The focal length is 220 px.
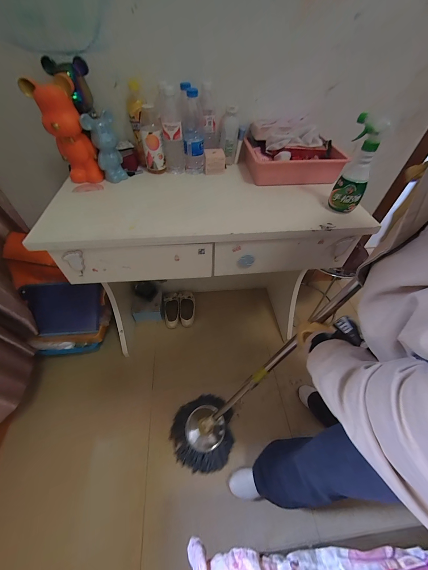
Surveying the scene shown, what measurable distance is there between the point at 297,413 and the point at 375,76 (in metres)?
1.331

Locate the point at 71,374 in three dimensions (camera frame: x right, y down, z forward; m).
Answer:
(-0.696, 0.439, 1.071)

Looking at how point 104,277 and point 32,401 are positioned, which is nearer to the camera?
point 104,277

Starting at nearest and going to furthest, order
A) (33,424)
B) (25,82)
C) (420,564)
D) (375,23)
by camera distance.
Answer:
1. (420,564)
2. (25,82)
3. (375,23)
4. (33,424)

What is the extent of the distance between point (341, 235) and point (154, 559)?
1238 millimetres

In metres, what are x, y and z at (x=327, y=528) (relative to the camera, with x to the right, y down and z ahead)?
(0.403, 0.862, 0.774)

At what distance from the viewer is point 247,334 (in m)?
1.256

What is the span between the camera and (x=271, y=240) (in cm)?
58.8

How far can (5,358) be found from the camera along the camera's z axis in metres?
0.770

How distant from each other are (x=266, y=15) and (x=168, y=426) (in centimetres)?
157.1

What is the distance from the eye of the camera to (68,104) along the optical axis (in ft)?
1.823

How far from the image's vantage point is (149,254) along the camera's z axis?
0.587 m

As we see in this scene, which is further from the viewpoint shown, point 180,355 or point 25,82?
point 180,355

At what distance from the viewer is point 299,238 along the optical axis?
23.17 inches

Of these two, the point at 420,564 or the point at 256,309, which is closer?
the point at 420,564

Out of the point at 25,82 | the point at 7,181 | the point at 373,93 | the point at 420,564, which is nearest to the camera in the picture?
the point at 420,564

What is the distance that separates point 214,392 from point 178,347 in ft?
1.006

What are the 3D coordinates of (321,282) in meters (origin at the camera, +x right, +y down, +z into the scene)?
(0.713, -0.018, 1.446)

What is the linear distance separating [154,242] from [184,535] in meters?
1.031

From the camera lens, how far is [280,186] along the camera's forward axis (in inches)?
28.40

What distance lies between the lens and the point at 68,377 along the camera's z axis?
41.89 inches

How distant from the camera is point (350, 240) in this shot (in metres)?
0.615

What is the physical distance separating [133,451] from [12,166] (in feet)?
5.258
